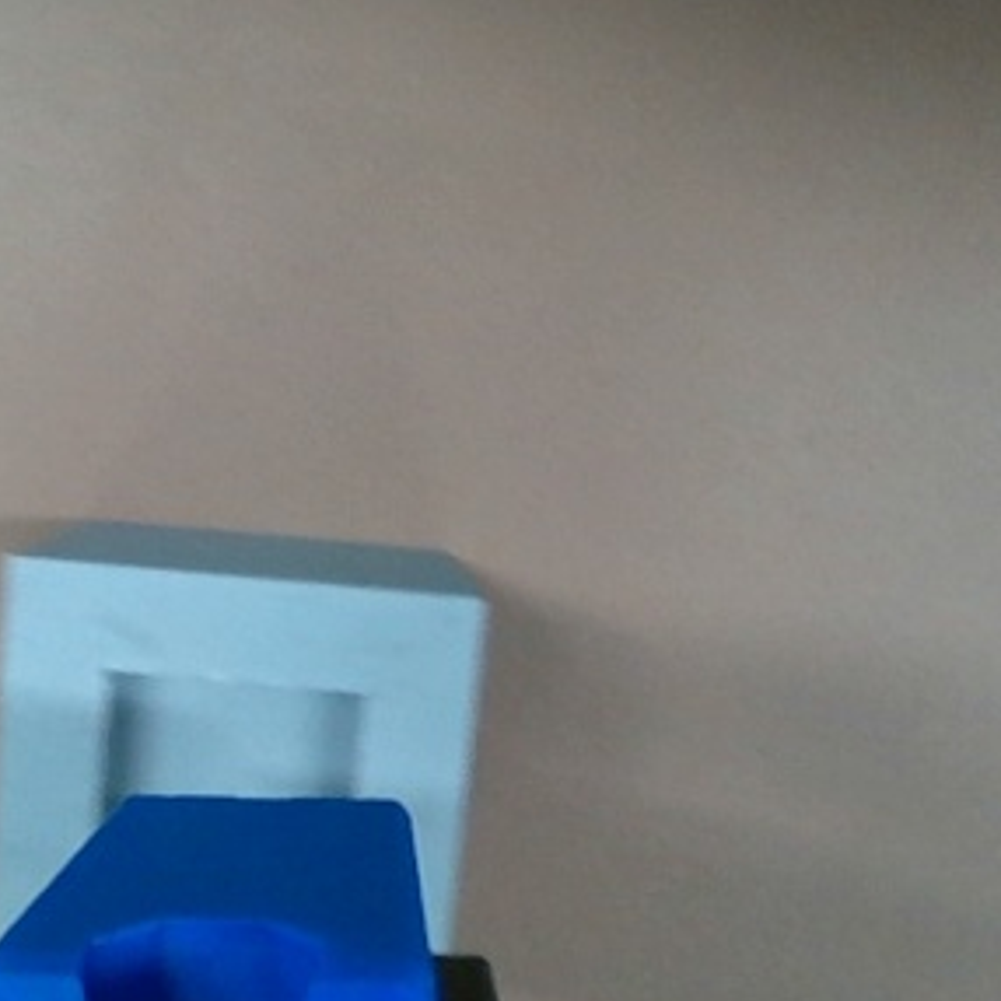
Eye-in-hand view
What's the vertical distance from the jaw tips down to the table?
Around 0.181m.
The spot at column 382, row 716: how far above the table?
Around 0.076m.
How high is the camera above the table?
Around 0.330m.
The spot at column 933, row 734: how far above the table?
Around 0.000m.
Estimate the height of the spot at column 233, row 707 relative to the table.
Around 0.065m.
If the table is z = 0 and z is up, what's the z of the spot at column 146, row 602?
Around 0.077m.
